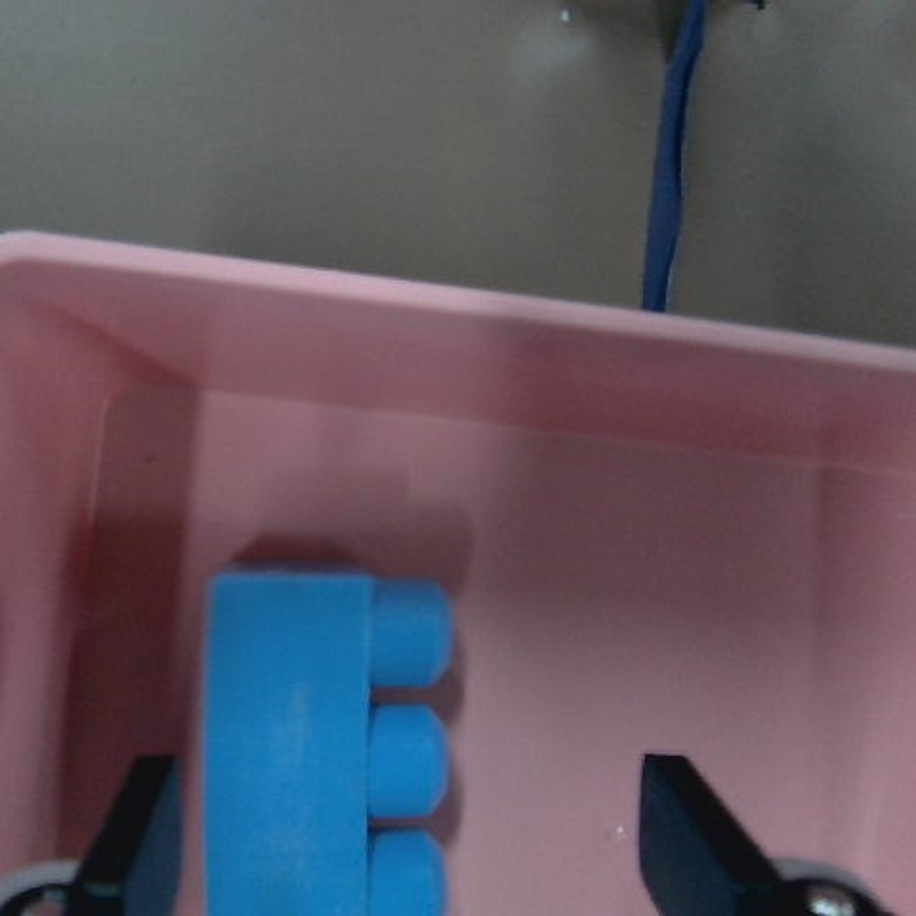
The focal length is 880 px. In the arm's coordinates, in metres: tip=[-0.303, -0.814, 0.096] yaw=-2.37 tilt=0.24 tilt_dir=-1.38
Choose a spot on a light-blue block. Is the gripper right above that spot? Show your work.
Light-blue block: at (310, 762)
Where the gripper would land: (375, 719)
Error right in the picture ≈ -0.015 m
Error up in the picture ≈ -0.009 m
Picture right, in the arm's axes = (cos(yaw), sin(yaw)) = (cos(-2.37), sin(-2.37)) = (-0.717, -0.697)
Picture up, in the arm's axes = (-sin(yaw), cos(yaw)) = (0.697, -0.717)
Move = error right × picture right + error up × picture up = -0.015 × (-0.717, -0.697) + (-0.009) × (0.697, -0.717) = (0.004, 0.017) m
Target = tip + move = (-0.303, -0.814) + (0.004, 0.017) = (-0.299, -0.797) m
Distance to move = √(0.004² + 0.017²) = 0.017 m
Lined up (within 0.02 m)? 0.017 < 0.02, so yes
